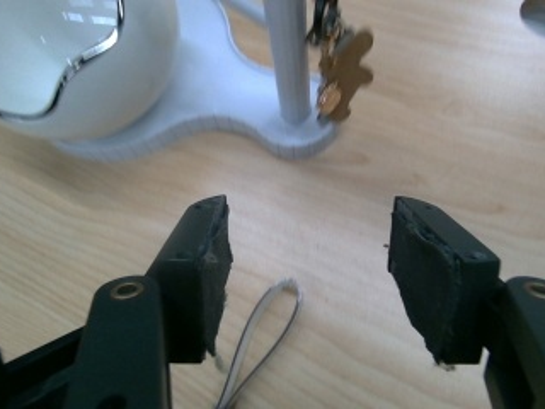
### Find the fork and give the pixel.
no fork visible

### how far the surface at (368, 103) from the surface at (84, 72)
17.1 cm

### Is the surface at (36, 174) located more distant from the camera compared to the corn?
no corn visible

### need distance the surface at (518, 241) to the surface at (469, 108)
9.1 cm

